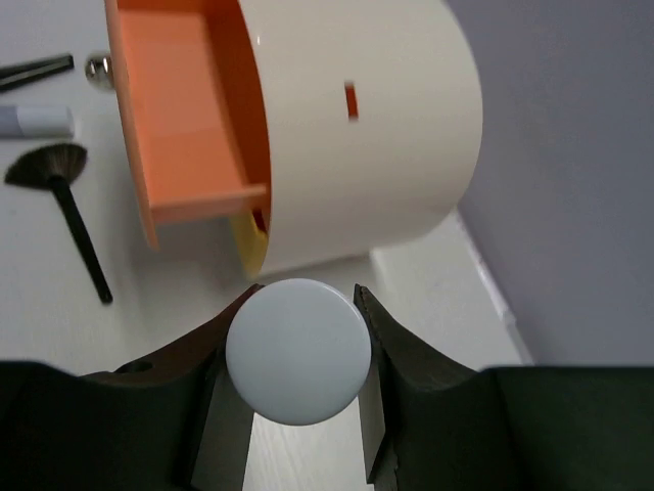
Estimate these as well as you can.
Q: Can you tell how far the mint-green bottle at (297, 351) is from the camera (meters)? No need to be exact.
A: 0.08 m
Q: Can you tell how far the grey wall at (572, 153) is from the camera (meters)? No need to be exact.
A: 0.40 m
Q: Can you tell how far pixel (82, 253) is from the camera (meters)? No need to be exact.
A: 0.39 m
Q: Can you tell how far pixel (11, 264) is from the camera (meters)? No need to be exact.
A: 0.38 m
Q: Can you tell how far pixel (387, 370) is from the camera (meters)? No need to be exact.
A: 0.08 m
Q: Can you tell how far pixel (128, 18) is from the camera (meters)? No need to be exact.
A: 0.30 m
